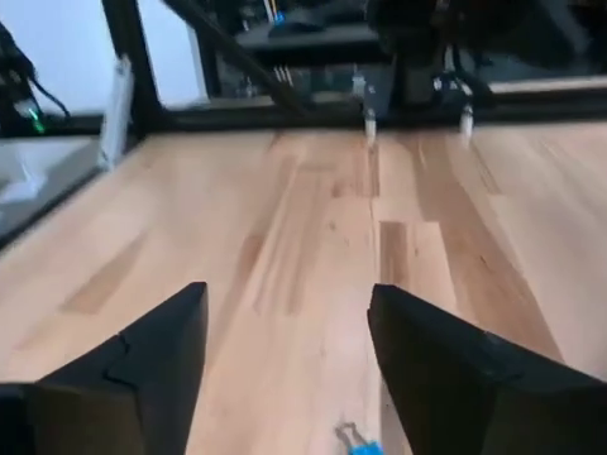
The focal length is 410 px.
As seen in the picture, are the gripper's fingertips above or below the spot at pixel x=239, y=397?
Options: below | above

above

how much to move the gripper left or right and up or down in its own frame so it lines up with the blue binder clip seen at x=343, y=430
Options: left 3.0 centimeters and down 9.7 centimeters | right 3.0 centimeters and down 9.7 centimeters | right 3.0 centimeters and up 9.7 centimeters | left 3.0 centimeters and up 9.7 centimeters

right 3.0 centimeters and down 9.7 centimeters

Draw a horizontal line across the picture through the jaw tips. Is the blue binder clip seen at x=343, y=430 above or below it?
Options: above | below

below

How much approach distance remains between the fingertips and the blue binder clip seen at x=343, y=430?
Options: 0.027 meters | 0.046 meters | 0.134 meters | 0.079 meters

0.046 meters

